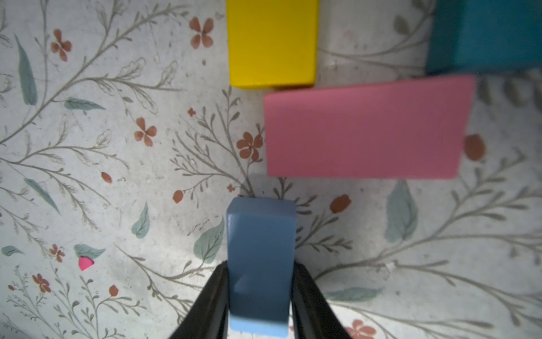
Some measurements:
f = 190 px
Query: If this photo were rotated 180 degrees, which would then sit nearer the bottom edge, the pink block at [388, 130] or the yellow block at [271, 27]?
Result: The yellow block.
Query: If the light blue block at [260, 220] slides right in the image, does the sideways gap between it and the pink block at [388, 130] get smaller?
Result: Yes.
Query: A horizontal scan of the image sees the light blue block at [260, 220] before the pink block at [388, 130]. At which edge, left or right, does the scan finish?
Result: Right.
